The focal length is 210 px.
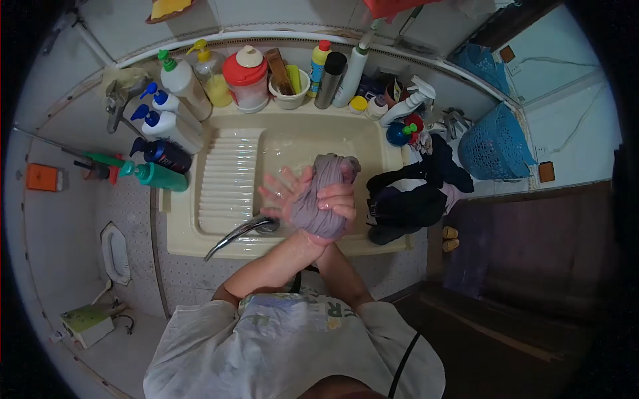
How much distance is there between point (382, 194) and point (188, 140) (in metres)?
0.576

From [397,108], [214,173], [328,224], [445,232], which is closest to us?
[328,224]

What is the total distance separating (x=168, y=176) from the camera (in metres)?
0.448

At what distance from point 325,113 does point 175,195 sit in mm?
564

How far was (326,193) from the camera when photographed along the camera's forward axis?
27.9cm

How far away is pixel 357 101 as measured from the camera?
2.037 feet

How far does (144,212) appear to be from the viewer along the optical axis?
1.035 m

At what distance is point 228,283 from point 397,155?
0.629 meters

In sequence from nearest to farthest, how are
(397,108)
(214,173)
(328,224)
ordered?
(328,224), (397,108), (214,173)

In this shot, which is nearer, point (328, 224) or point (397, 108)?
point (328, 224)

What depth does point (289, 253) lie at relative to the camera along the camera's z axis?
0.326m

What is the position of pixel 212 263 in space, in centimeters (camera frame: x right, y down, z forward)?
(-71.7, 47.3, 123.4)

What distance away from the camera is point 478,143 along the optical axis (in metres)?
0.642

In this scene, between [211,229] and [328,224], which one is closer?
[328,224]

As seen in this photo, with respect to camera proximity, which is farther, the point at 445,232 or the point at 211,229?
the point at 445,232

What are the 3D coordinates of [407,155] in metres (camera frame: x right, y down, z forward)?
(0.327, -0.141, 0.668)

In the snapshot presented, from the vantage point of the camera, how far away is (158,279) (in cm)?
106.0

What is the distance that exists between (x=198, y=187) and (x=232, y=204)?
130 mm

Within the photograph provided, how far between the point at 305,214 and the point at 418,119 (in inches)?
25.61

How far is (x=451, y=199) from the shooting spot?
0.734 m

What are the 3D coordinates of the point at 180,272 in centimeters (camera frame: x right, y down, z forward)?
(-95.6, 54.4, 113.8)

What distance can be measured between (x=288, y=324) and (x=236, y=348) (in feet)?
0.296

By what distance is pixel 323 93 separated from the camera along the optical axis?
21.80 inches
